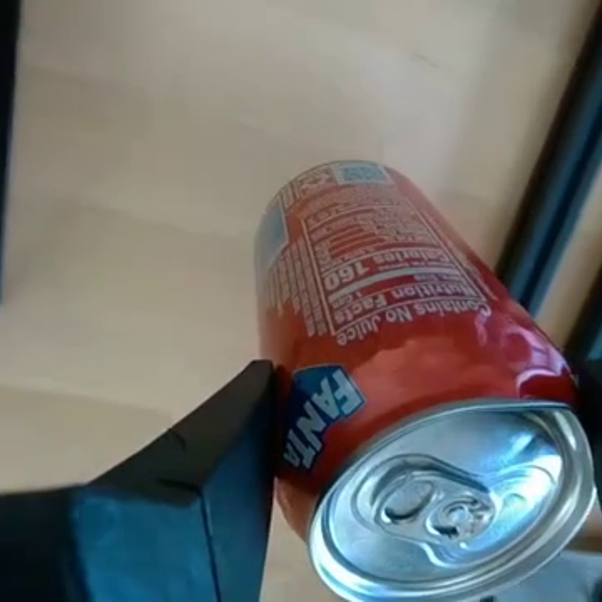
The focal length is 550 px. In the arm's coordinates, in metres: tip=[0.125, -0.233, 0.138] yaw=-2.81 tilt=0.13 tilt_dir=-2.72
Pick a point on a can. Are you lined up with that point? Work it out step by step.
Can: pixel (437, 490)
Going straight down, the gripper lands at: (428, 393)
Offset right in the picture ≈ -0.002 m
Offset up in the picture ≈ -0.007 m
Picture right, in the arm's axes = (cos(yaw), sin(yaw)) = (cos(-2.81), sin(-2.81)) = (-0.946, -0.326)
Picture up, in the arm's axes = (-sin(yaw), cos(yaw)) = (0.326, -0.946)
Move = offset right × picture right + offset up × picture up = -0.002 × (-0.946, -0.326) + (-0.007) × (0.326, -0.946) = (0.000, 0.007) m
Goal = tip + move = (0.125, -0.233) + (0.000, 0.007) = (0.125, -0.226) m
Distance to move = √(0.000² + 0.007²) = 0.007 m
Lined up (within 0.02 m)? 0.007 < 0.02, so yes
